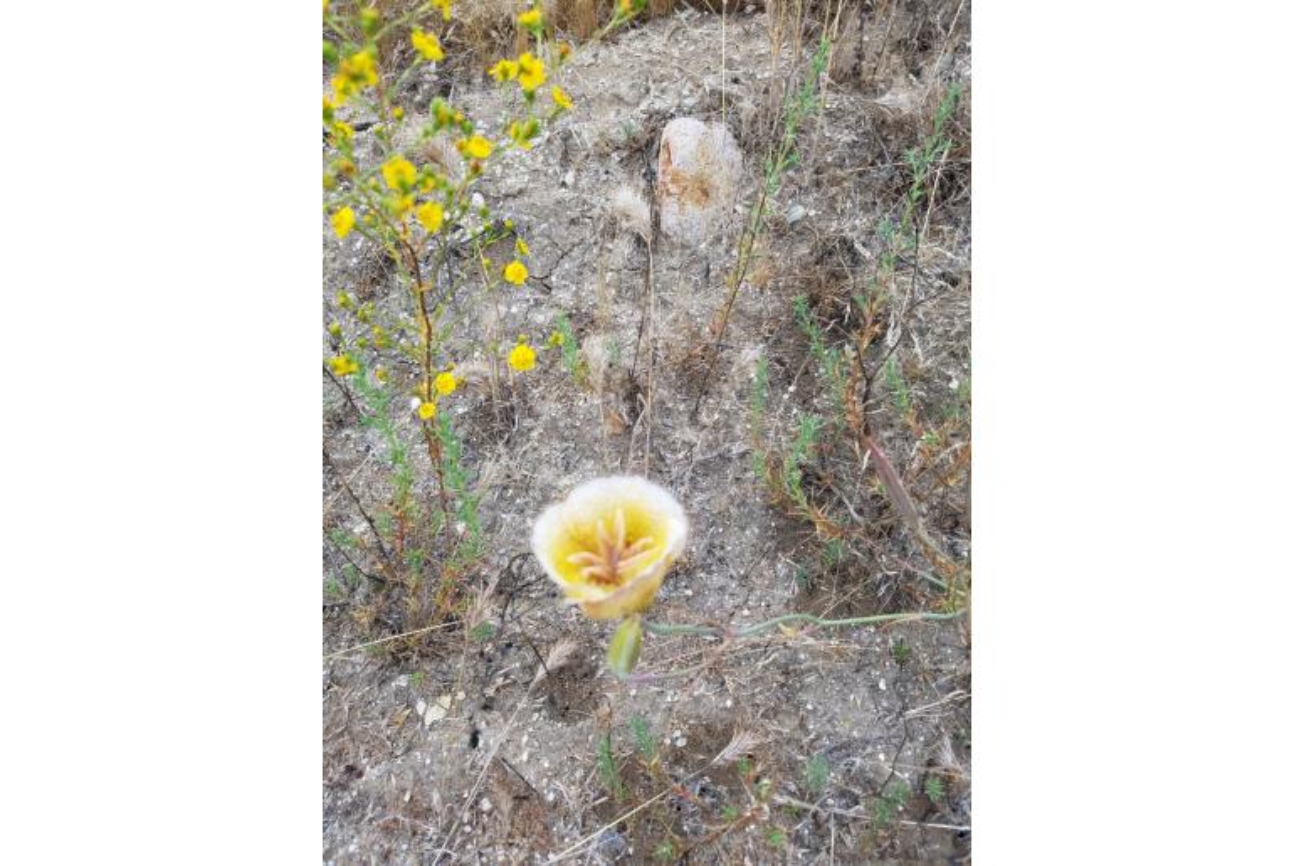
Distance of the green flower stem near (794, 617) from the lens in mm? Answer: 494 mm
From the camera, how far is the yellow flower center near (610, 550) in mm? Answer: 469 mm
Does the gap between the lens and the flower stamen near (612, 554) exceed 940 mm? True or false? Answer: false
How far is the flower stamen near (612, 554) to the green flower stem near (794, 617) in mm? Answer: 72 mm
